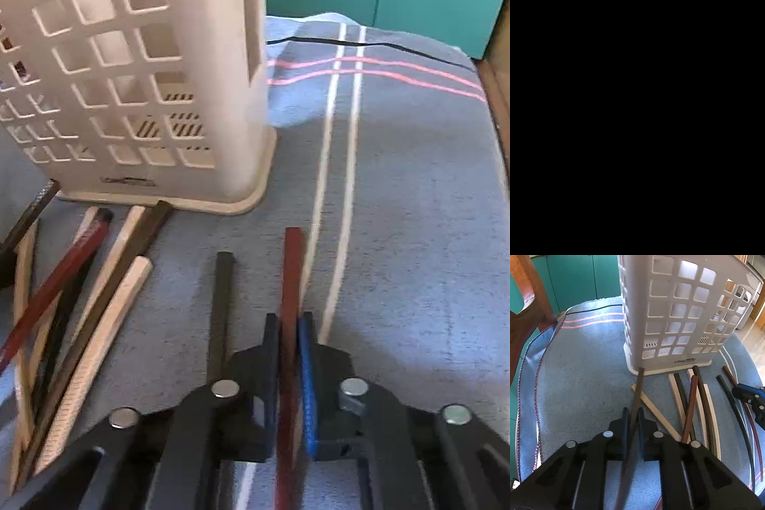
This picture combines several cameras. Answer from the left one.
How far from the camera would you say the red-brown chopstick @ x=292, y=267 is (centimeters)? It's roughly 13.1 centimeters from the lens.
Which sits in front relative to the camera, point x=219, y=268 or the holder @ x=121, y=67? The holder @ x=121, y=67.
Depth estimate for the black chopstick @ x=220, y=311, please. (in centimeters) Approximately 12.9 centimeters.
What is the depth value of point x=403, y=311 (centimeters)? Looks like 11.6 centimeters.
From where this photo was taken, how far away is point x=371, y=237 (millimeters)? About 131 millimeters.
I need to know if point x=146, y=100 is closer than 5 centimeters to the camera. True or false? False
